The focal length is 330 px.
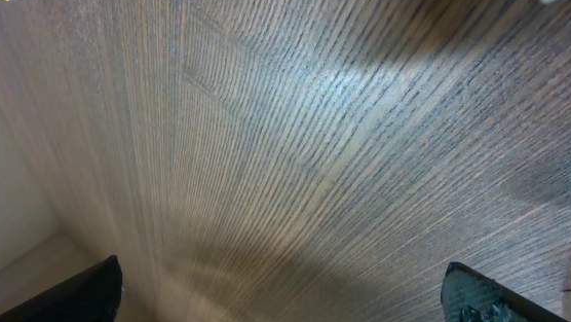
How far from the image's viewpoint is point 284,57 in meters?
0.126

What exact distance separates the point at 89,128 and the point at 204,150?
0.144 metres

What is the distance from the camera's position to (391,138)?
0.397 ft

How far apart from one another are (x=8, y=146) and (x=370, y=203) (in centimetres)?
52.3

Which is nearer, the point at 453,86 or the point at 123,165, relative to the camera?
the point at 453,86

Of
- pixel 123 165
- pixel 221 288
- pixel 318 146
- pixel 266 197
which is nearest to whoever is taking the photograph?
pixel 318 146

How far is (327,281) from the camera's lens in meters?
0.202

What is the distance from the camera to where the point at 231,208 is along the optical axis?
21.7 cm

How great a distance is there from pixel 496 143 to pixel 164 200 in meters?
0.239

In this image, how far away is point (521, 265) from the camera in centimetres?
12.1

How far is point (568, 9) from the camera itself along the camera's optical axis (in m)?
0.076

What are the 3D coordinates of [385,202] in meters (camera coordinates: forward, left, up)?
(0.140, -0.042, -0.017)

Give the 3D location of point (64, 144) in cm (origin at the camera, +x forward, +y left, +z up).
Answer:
(34.1, 23.0, 1.7)

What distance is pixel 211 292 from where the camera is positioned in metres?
0.341

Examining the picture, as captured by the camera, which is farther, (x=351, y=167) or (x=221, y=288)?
(x=221, y=288)

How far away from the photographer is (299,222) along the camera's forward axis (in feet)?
0.602

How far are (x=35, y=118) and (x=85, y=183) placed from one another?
8.5 cm

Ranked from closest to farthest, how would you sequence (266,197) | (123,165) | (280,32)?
1. (280,32)
2. (266,197)
3. (123,165)

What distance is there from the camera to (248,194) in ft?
0.643

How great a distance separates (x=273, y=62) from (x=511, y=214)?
10.0 cm

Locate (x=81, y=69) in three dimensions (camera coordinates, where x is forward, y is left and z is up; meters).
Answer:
(0.225, 0.140, 0.063)

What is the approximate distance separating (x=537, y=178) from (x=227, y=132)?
5.13 inches

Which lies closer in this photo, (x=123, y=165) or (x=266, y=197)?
(x=266, y=197)
